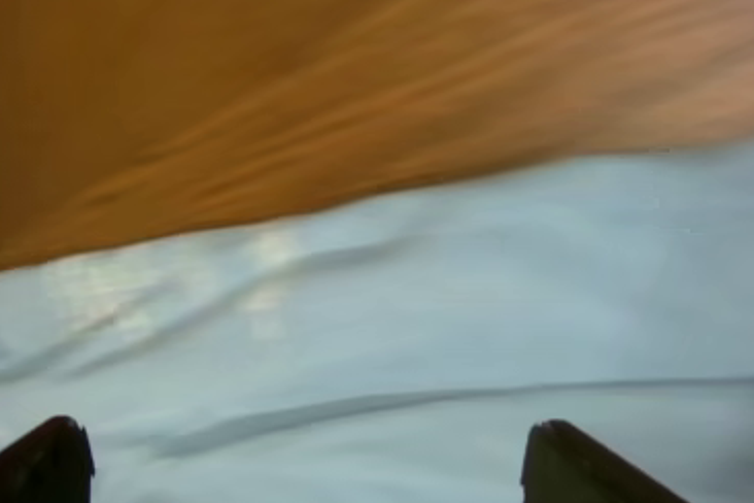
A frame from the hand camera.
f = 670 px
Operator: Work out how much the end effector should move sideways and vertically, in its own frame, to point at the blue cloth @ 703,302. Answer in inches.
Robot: Aligning the claw with the blue cloth @ 703,302 in the gripper's frame takes 5.1 inches right and 1.9 inches down.
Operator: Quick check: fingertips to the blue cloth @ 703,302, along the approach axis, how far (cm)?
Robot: The forward distance from the fingertips along the gripper's pointing direction to the blue cloth @ 703,302 is 11.6 centimetres.
